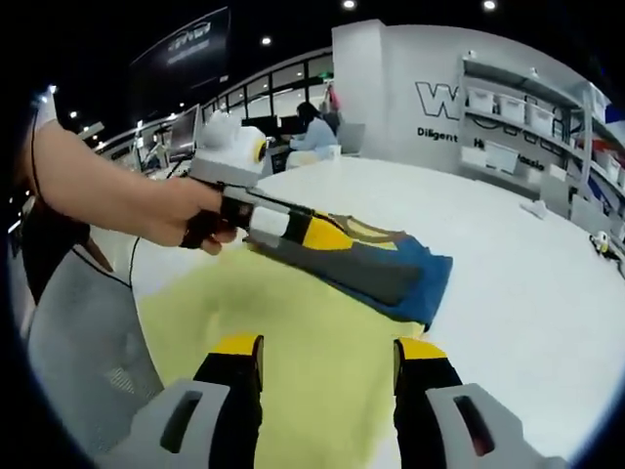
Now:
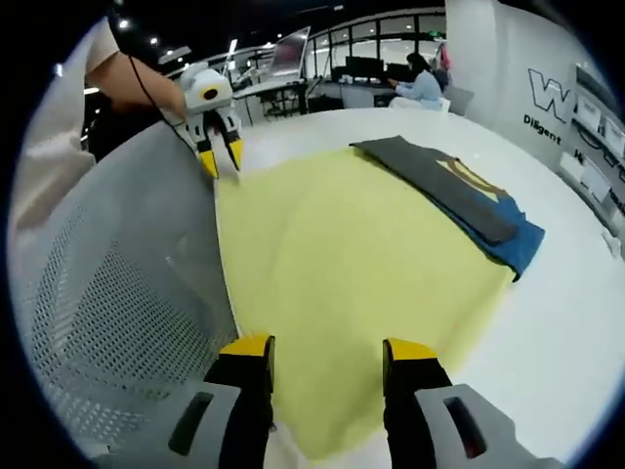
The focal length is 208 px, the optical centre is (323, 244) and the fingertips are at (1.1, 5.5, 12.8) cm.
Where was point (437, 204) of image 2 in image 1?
[331, 283]
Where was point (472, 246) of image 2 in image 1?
[374, 314]
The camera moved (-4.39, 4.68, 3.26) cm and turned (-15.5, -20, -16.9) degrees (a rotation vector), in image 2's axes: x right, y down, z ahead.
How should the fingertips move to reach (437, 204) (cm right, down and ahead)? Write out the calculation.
In image 1: (331, 283)
Lens distortion: too large to triangulate
Depth by eye ≈ 23.7 cm
Right of the camera ≈ 14.8 cm
Down from the camera ≈ -5.2 cm
Offset = (right, down, depth) - fingertips = (14.8, -5.2, 23.7) - (1.1, 5.5, 12.8) = (13.7, -10.7, 10.9) cm
Between the fingers? no
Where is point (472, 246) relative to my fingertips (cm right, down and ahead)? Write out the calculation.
In image 1: (374, 314)
Lens distortion: too large to triangulate
Depth by eye ≈ 18.7 cm
Right of the camera ≈ 16.4 cm
Down from the camera ≈ 0.2 cm
Offset = (right, down, depth) - fingertips = (16.4, 0.2, 18.7) - (1.1, 5.5, 12.8) = (15.3, -5.3, 5.9) cm
Between the fingers? no
